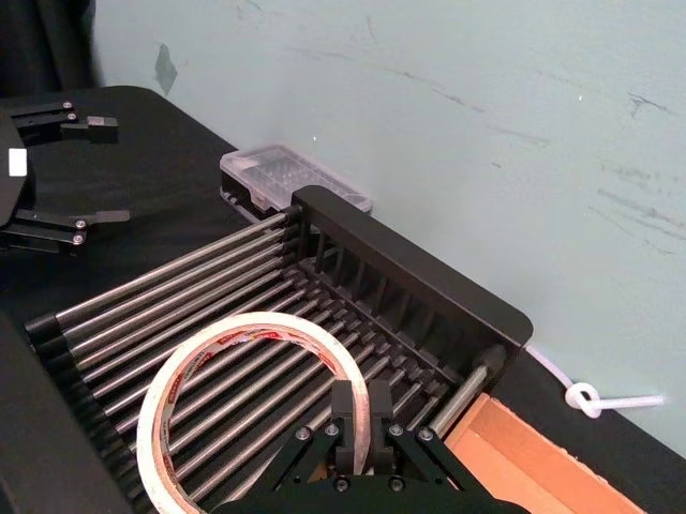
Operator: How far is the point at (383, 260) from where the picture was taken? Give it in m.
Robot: 0.318 m
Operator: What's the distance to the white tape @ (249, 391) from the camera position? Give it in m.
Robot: 0.294 m
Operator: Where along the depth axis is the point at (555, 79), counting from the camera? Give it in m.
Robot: 0.284 m
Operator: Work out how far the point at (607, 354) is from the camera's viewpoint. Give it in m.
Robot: 0.336 m
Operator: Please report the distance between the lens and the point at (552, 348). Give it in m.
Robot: 0.369 m
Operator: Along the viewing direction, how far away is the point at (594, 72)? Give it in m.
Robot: 0.266 m
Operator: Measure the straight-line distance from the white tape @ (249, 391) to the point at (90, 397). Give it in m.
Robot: 0.102 m
